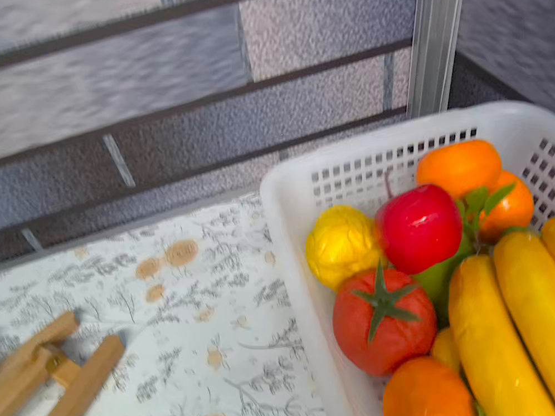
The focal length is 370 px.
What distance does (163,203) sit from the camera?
0.517 m

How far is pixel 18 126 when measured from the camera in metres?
0.423

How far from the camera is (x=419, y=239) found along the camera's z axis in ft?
0.865

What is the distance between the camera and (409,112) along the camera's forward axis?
0.533m

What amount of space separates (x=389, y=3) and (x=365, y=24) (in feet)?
0.108

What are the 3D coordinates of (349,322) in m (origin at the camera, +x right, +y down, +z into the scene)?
(0.051, 0.077, 0.264)

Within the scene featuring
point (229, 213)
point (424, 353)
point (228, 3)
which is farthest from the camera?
point (229, 213)

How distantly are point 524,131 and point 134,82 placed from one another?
1.308ft

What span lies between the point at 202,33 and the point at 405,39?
25.3 cm

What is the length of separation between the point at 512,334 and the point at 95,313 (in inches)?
14.75

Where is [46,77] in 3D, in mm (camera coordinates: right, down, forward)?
(-248, -129, 403)

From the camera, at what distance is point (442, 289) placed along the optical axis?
0.272m

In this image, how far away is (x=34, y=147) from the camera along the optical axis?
439 millimetres

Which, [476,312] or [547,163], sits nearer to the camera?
[476,312]

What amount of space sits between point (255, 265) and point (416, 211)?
189mm

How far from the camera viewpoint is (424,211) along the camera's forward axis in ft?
0.864

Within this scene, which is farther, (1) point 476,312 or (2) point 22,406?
(2) point 22,406

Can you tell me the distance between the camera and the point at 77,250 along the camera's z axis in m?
0.456

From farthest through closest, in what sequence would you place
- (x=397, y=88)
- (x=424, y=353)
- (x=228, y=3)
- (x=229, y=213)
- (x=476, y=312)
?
(x=397, y=88), (x=229, y=213), (x=228, y=3), (x=424, y=353), (x=476, y=312)

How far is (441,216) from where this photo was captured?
10.31 inches

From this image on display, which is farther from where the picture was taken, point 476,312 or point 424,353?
point 424,353

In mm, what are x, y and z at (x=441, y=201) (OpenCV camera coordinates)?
(113, -3, 265)

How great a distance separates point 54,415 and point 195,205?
0.262m
